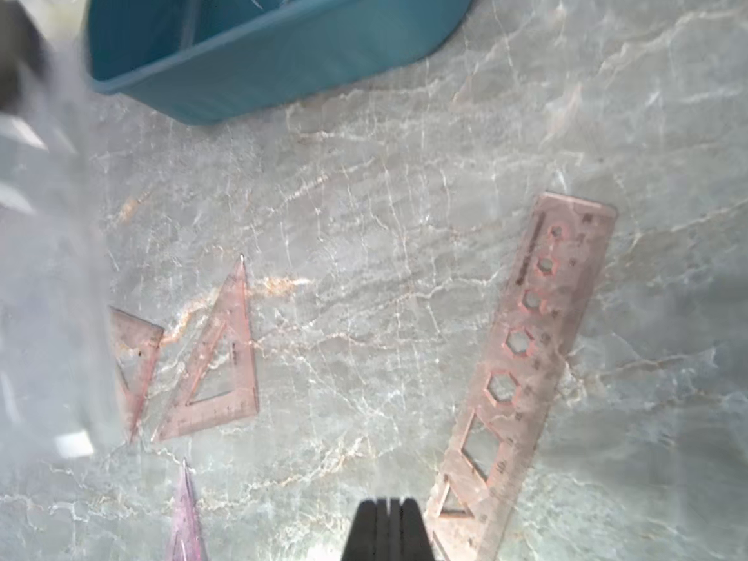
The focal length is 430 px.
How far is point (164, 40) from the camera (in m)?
0.299
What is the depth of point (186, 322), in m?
0.270
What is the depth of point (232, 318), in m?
0.249
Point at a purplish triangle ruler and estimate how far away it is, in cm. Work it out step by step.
Position in the image: (547, 294)
Edge pixels: (466, 395), (543, 422)
Span in pixels = sqrt((543 - 466)^2 + (422 - 395)^2) = 82 px
True span ≈ 3.1 cm
Depth = focal length * true span / span in pixels = 430 * 3.1 / 82 = 16.3 cm
